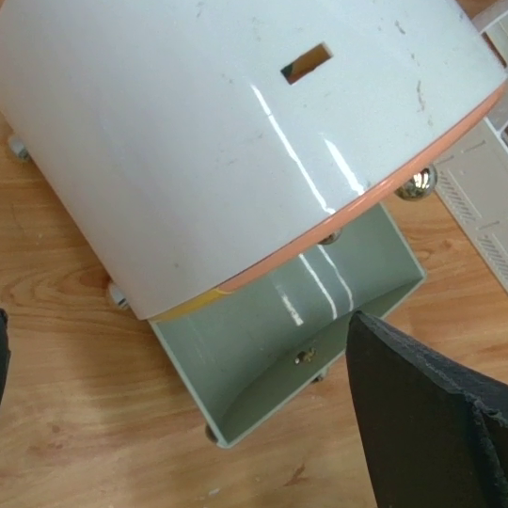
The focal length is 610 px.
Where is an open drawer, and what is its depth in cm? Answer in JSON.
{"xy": [291, 331], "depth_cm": 46.9}
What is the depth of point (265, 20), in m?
0.245
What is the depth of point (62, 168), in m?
0.319
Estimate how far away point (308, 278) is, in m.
0.484
